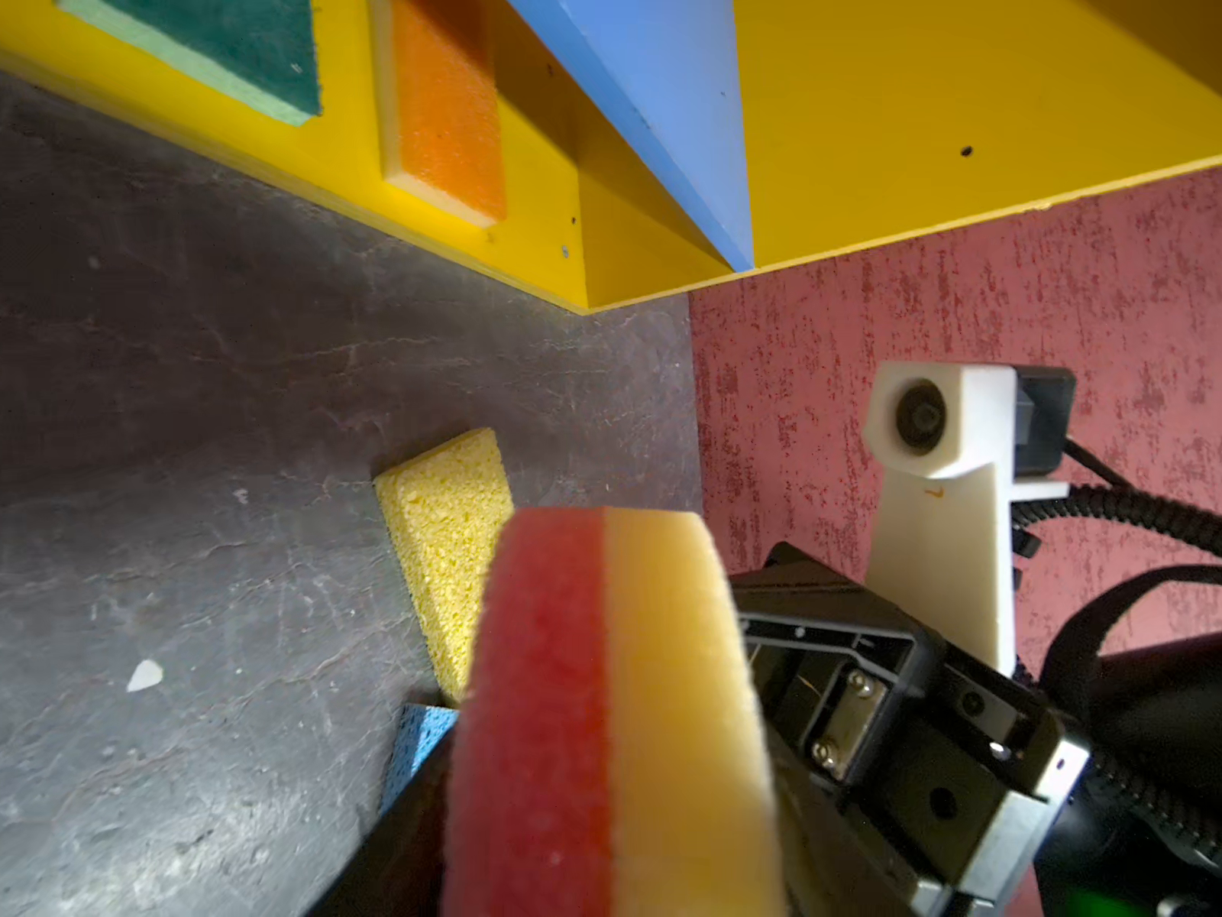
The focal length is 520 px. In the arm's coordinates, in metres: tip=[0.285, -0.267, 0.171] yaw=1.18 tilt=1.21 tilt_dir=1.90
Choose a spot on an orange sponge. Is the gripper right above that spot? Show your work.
Orange sponge: at (432, 49)
Where the gripper would land: (151, 677)
Gap right in the picture ≈ 0.058 m
Gap up in the picture ≈ 0.263 m
Picture right, in the arm's axes = (cos(yaw), sin(yaw)) = (cos(1.18), sin(1.18)) = (0.381, 0.925)
Picture up, in the arm's axes = (-sin(yaw), cos(yaw)) = (-0.925, 0.381)
Move = gap right · picture right + gap up · picture up = 0.058 · (0.381, 0.925) + 0.263 · (-0.925, 0.381) = (-0.221, 0.154) m
Target = tip + move = (0.285, -0.267) + (-0.221, 0.154) = (0.064, -0.113) m
Length of the move = √((-0.221)² + 0.154²) = 0.269 m
Lined up (within 0.02 m)? 0.269 ≥ 0.02, so no
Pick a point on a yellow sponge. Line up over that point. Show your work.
Yellow sponge: at (447, 494)
Where the gripper would land: (151, 677)
Gap right in the picture ≈ 0.108 m
Gap up in the picture ≈ 0.066 m
Picture right, in the arm's axes = (cos(yaw), sin(yaw)) = (cos(1.18), sin(1.18)) = (0.381, 0.925)
Picture up, in the arm's axes = (-sin(yaw), cos(yaw)) = (-0.925, 0.381)
Move = gap right · picture right + gap up · picture up = 0.108 · (0.381, 0.925) + 0.066 · (-0.925, 0.381) = (-0.020, 0.125) m
Target = tip + move = (0.285, -0.267) + (-0.020, 0.125) = (0.265, -0.142) m
Length of the move = √((-0.020)² + 0.125²) = 0.127 m
Lined up to begin with (within 0.02 m)? 0.127 ≥ 0.02, so no
